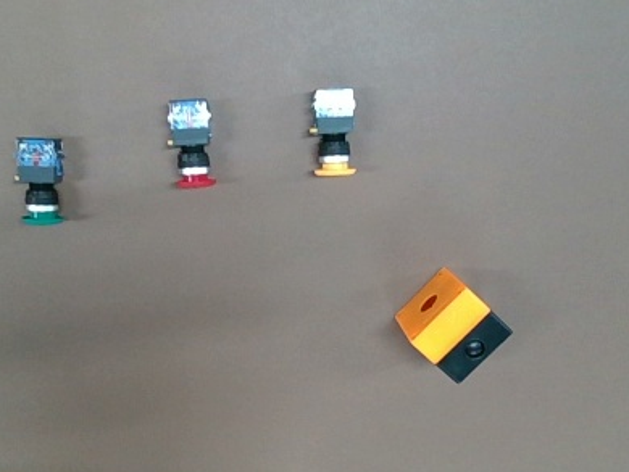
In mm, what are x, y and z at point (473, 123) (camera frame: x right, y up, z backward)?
(149, 105, -604)

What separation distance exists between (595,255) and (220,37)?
425mm

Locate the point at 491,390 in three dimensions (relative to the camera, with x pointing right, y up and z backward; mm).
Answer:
(189, -167, -666)

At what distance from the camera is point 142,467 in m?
0.65

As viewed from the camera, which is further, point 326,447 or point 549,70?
point 326,447

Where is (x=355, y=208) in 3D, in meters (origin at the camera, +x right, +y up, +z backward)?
(0.039, 0.026, -0.612)

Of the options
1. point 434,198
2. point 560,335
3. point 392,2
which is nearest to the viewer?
point 392,2

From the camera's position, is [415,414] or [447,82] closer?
[447,82]

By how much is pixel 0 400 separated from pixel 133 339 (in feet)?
0.51

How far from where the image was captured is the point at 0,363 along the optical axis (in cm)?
61.4

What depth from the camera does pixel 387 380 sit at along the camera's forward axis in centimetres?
65.4

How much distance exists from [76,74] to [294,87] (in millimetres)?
197

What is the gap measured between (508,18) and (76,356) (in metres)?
0.53

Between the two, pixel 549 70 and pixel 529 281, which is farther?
pixel 529 281

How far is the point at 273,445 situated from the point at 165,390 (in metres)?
0.13

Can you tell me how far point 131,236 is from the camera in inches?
23.60

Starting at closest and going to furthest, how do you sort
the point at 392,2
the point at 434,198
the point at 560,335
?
1. the point at 392,2
2. the point at 434,198
3. the point at 560,335

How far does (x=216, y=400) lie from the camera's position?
0.64m

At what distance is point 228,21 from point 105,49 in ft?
0.37

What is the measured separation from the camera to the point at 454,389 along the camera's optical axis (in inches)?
26.08

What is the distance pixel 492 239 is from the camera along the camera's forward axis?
63.0cm

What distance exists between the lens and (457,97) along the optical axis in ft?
1.96

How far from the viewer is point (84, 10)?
0.55 meters
